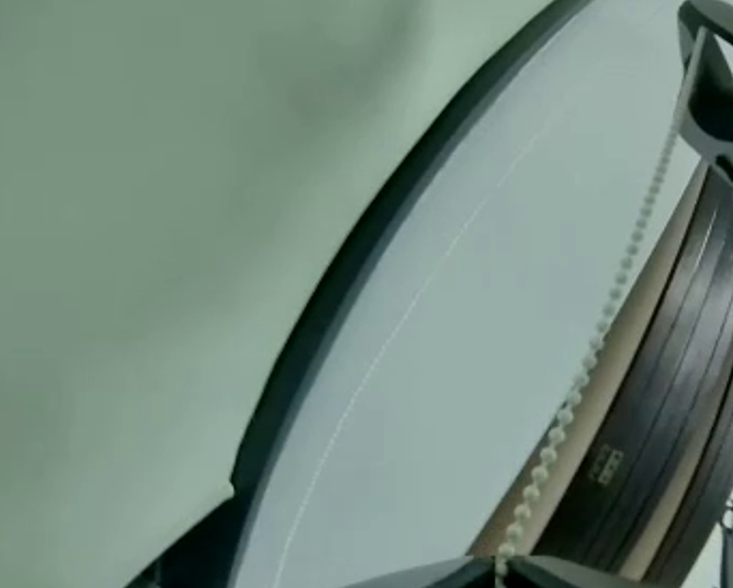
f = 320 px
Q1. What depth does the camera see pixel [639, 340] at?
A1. 31.7 cm.

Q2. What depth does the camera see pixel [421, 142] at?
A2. 33.1 cm.

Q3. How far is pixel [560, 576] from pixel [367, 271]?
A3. 29.9 cm.

